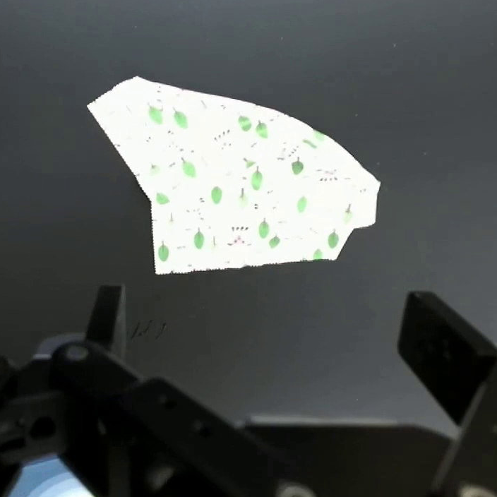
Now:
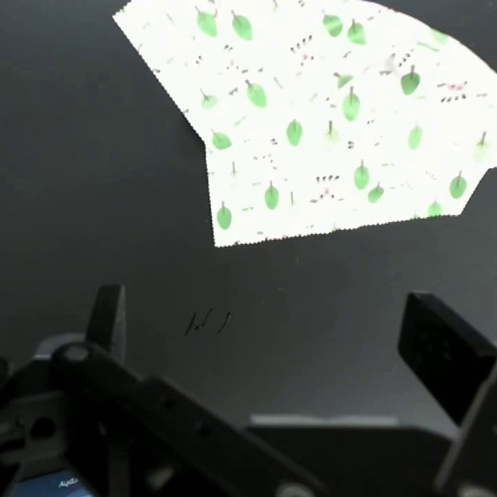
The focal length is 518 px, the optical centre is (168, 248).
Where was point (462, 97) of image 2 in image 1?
[334, 178]
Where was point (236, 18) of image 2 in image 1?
[177, 113]
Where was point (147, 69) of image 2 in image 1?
[110, 143]
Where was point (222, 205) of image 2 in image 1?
[162, 244]
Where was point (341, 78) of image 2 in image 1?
[247, 162]
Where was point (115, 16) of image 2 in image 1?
[89, 105]
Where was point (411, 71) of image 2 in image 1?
[297, 160]
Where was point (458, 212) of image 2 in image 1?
[334, 258]
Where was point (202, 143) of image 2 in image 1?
[148, 199]
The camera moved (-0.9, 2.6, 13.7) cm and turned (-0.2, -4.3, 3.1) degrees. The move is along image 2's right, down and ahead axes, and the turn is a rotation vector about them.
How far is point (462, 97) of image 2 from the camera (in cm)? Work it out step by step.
Same point in image 1: (334, 178)
Lens distortion: small
Without the rotation = (334, 178) rotated by (0.2, 4.3, -3.1) degrees = (374, 164)
Shift in x = 374 - 462 = -88 px
Pixels from centre = 374 - 168 = 206 px
Depth = (focal length * move right - pixels from centre * move ahead) / shift = (518 * (-0.9) - 206 * 13.7) / (-88) = (-466.2 - 2822.2) / (-88) = -3288.4 / (-88) = 37.4 cm
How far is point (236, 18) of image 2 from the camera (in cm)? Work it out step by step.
Same point in image 1: (177, 113)
Lens distortion: small
Without the rotation = (177, 113) rotated by (0.2, 4.3, -3.1) degrees = (209, 109)
Shift in y = 109 - 18 = 91 px
Pixels from centre = 109 - 248 = -139 px
Depth = (focal length * move down - pixels from centre * move ahead) / shift = (518 * 2.6 - (-139) * 13.7) / 91 = (1346.8 - (-1904.3)) / 91 = 3251.1 / 91 = 35.7 cm
